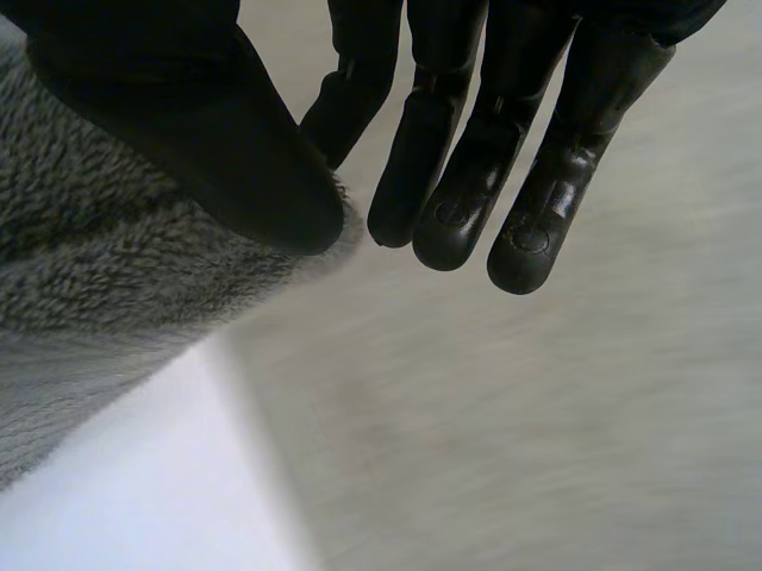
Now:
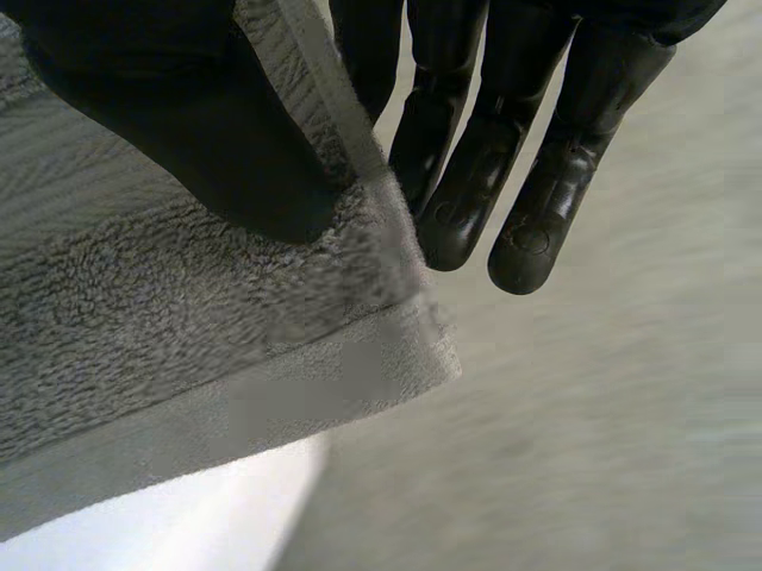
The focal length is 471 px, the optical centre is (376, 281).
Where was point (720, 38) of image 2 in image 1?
[636, 241]
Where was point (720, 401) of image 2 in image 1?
out of view
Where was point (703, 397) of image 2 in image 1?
out of view
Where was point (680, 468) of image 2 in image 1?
out of view
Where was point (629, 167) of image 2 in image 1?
[579, 353]
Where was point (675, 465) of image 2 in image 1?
out of view
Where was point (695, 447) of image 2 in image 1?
out of view
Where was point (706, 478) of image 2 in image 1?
out of view
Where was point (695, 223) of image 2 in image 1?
[650, 403]
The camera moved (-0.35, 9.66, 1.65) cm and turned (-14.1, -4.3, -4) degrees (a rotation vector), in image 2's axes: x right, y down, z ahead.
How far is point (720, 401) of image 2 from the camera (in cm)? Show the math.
Same point in image 1: out of view, so can't triangulate
Depth by eye ≈ 51.0 cm
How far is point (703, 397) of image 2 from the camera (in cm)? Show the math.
Same point in image 1: out of view, so can't triangulate
Depth by eye ≈ 51.5 cm
